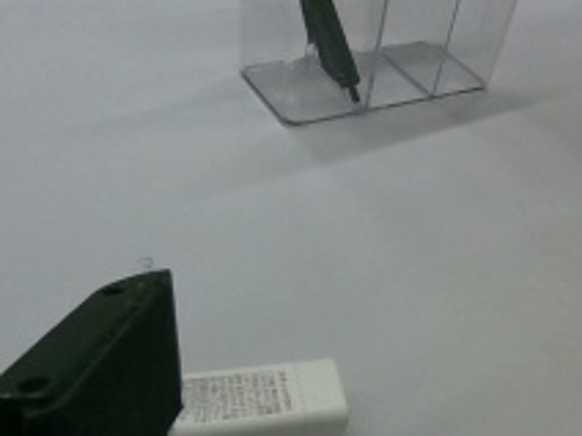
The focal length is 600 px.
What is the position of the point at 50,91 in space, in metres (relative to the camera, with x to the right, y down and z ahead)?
(-0.108, -0.057, 0.288)

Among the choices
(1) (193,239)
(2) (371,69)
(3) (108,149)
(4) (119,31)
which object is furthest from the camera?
(4) (119,31)

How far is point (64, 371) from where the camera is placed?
6.8 centimetres

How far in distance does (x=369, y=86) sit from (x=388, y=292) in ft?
0.385

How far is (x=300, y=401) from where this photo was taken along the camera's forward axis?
150mm

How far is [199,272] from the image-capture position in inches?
8.23

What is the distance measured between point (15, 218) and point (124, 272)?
48 millimetres

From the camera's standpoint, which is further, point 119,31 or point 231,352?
point 119,31

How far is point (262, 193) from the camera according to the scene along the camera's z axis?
0.244 meters

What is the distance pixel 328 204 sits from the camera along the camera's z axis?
24.3 centimetres

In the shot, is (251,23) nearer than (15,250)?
No

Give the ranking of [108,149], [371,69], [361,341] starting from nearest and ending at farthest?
[361,341] → [108,149] → [371,69]

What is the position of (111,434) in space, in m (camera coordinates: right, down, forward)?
(-0.022, 0.027, 0.074)

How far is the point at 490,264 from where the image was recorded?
8.75 inches

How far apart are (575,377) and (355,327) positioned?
0.245 feet

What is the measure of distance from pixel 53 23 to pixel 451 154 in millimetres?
222

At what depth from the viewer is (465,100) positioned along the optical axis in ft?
1.042

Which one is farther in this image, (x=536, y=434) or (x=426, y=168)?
(x=426, y=168)

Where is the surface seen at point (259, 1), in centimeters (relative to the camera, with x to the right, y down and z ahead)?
(-1.3, -9.4, 27.1)

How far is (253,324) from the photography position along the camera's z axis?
0.633 ft

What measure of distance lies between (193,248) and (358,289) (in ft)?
0.199

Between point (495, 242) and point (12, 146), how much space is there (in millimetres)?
198

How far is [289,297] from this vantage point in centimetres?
20.3
